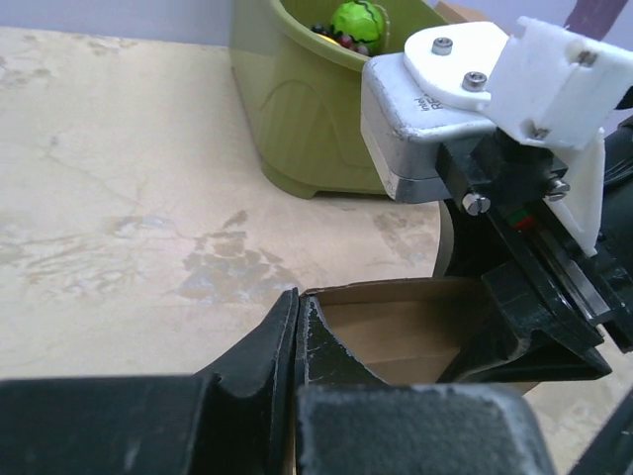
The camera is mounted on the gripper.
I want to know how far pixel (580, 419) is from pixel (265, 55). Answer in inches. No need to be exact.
approx 18 in
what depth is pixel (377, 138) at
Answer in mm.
Roughly 106 mm.
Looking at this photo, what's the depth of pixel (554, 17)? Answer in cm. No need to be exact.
Looks like 63 cm.
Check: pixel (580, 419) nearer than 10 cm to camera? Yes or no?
No
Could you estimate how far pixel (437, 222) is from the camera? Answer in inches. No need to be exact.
About 19 in from the camera.
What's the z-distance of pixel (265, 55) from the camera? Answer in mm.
370 mm, roughly.
